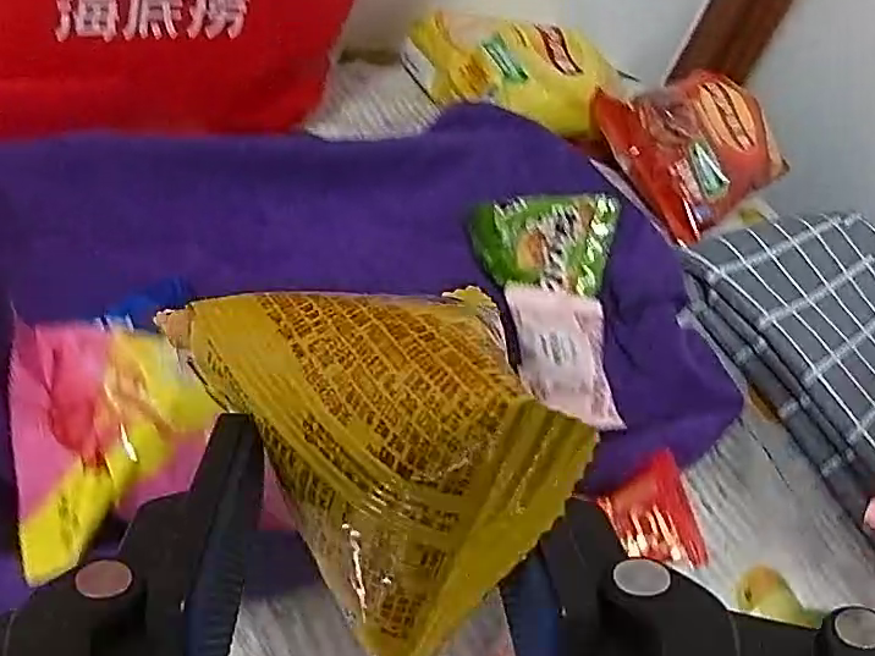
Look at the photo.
Planning a pinch grasp on the green packet: how wide is it?
A. 102 millimeters B. 47 millimeters
B.
Report the depth value at the yellow snack bag at column 418, row 468.
A. 88 millimeters B. 28 millimeters C. 49 millimeters
A.
Distance of the purple towel from the lens?
A. 160 millimeters B. 78 millimeters C. 326 millimeters D. 667 millimeters
C.
